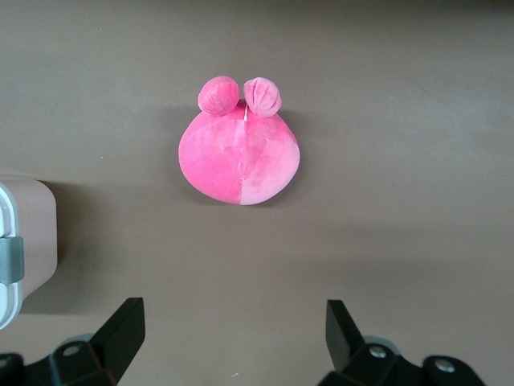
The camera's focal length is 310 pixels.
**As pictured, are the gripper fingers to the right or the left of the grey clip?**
Right.

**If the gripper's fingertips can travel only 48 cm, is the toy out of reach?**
Nope.

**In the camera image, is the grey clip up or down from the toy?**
Down.

